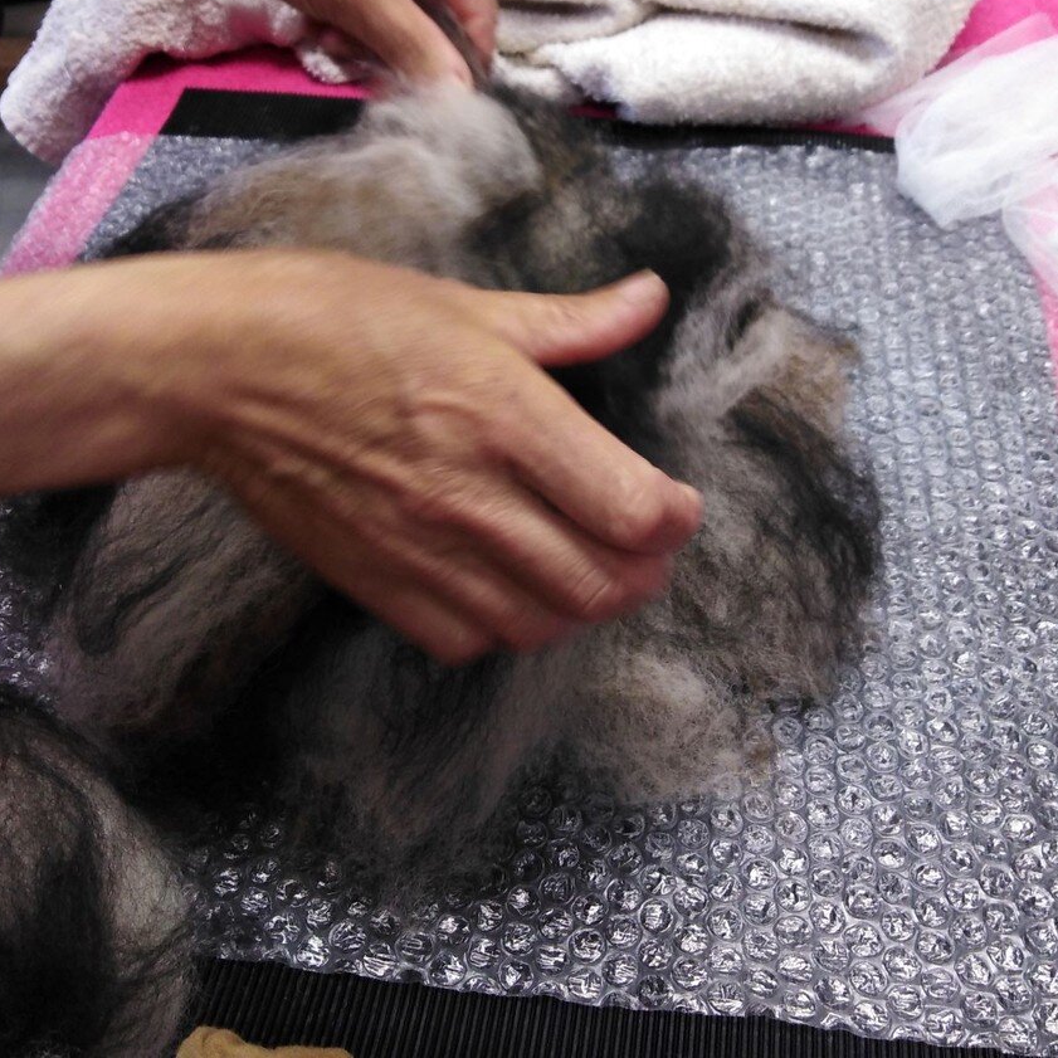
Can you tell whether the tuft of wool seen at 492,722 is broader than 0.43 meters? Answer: no
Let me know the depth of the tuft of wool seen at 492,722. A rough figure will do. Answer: That's 58 centimeters.
